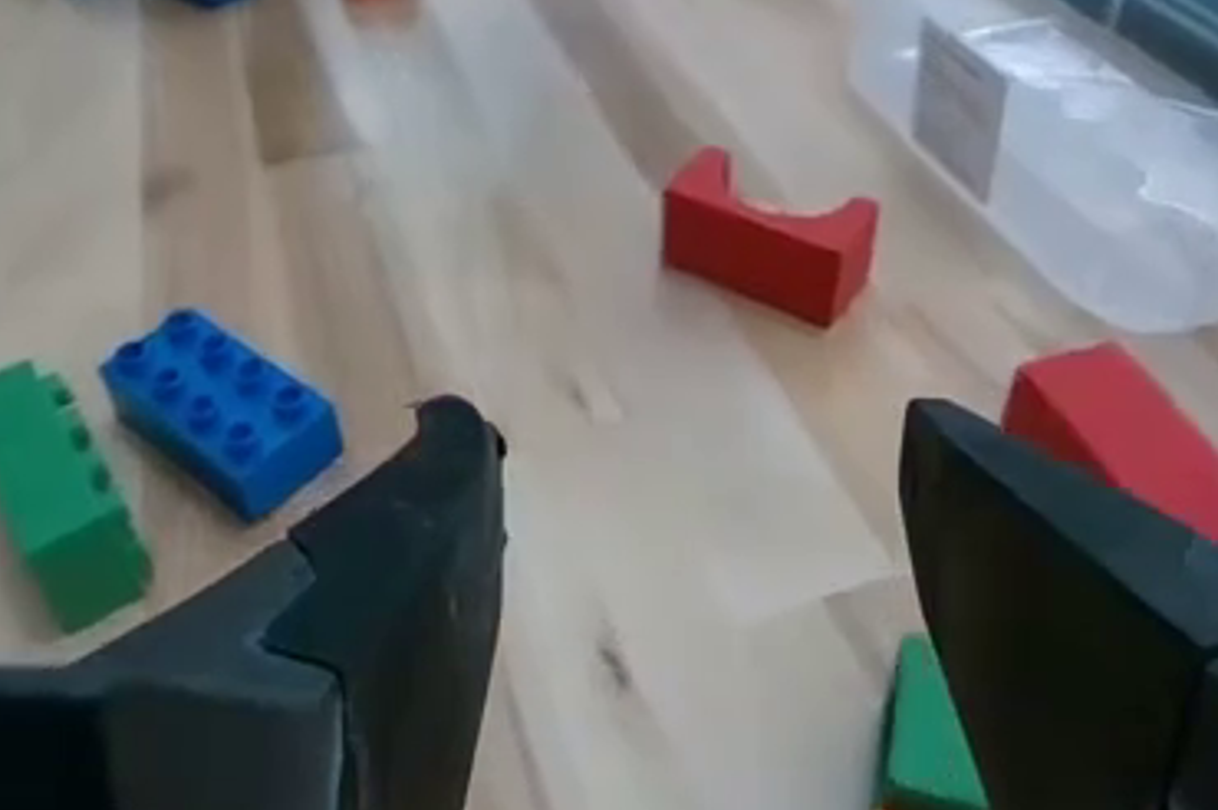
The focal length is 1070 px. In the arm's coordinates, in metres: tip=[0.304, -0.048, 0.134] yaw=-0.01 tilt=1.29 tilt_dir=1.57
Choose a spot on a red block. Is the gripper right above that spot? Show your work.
Red block: pixel (788, 261)
Going straight down, the gripper lands: below the image
Offset right in the image ≈ 0.041 m
Offset up in the image ≈ 0.181 m
Image right, in the arm's axes = (cos(yaw), sin(yaw)) = (cos(-0.01), sin(-0.01)) = (1.000, -0.010)
Image up, in the arm's axes = (-sin(yaw), cos(yaw)) = (0.010, 1.000)
Move = offset right × image right + offset up × image up = 0.041 × (1.000, -0.010) + 0.181 × (0.010, 1.000) = (0.043, 0.181) m
New position = tip + move = (0.304, -0.048) + (0.043, 0.181) = (0.347, 0.133) m
Length of the move = √(0.043² + 0.181²) = 0.186 m
Lined up (within 0.02 m)? 0.186 ≥ 0.02, so no
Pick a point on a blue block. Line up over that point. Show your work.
Blue block: pixel (238, 423)
Going straight down, the gripper lands: below the image
Offset right in the image ≈ -0.107 m
Offset up in the image ≈ 0.118 m
Image right, in the arm's axes = (cos(yaw), sin(yaw)) = (cos(-0.01), sin(-0.01)) = (1.000, -0.010)
Image up, in the arm's axes = (-sin(yaw), cos(yaw)) = (0.010, 1.000)
Move = offset right × image right + offset up × image up = -0.107 × (1.000, -0.010) + 0.118 × (0.010, 1.000) = (-0.106, 0.119) m
New position = tip + move = (0.304, -0.048) + (-0.106, 0.119) = (0.198, 0.071) m
Length of the move = √((-0.106)² + 0.119²) = 0.159 m
Lined up before moving (within 0.02 m)? 0.159 ≥ 0.02, so no
